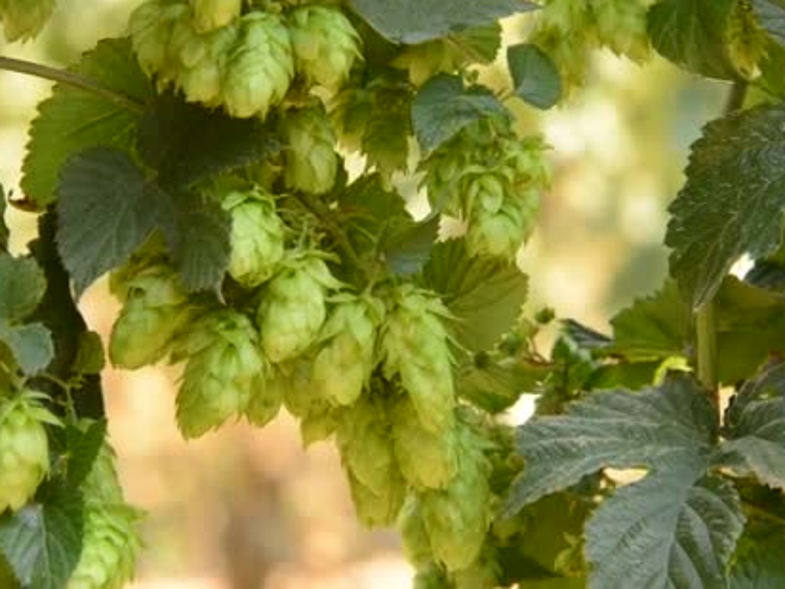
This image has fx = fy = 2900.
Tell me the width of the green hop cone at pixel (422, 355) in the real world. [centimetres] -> ~2.1 cm.
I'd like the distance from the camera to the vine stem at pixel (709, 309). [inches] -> ~40.9 in.
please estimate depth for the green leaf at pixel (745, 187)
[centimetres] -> ~92.6 cm.
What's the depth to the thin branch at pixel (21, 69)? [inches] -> ~37.3 in.
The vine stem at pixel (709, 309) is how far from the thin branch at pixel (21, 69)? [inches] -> ~10.4 in.
